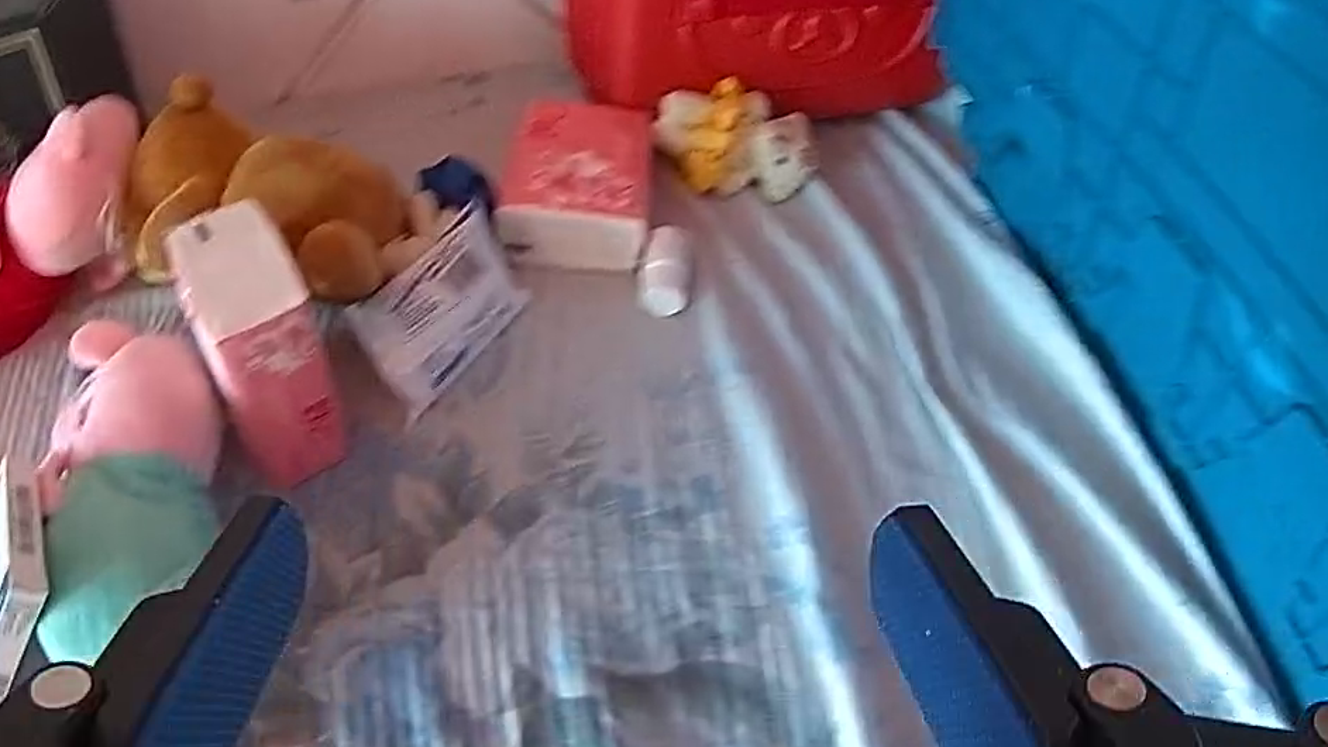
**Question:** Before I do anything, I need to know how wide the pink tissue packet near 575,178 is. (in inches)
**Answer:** I'd put it at 3.4 inches.

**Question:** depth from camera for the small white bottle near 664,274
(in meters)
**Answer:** Maybe 0.487 meters.

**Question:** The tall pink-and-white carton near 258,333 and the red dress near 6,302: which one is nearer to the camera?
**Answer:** The tall pink-and-white carton is in front.

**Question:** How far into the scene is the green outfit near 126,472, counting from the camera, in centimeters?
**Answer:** Estimated at 32.2 centimeters.

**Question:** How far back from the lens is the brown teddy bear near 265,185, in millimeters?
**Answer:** Maybe 430 millimeters.

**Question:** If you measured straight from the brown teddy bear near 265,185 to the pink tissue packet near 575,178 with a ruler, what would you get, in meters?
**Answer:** Looks like 0.177 meters.

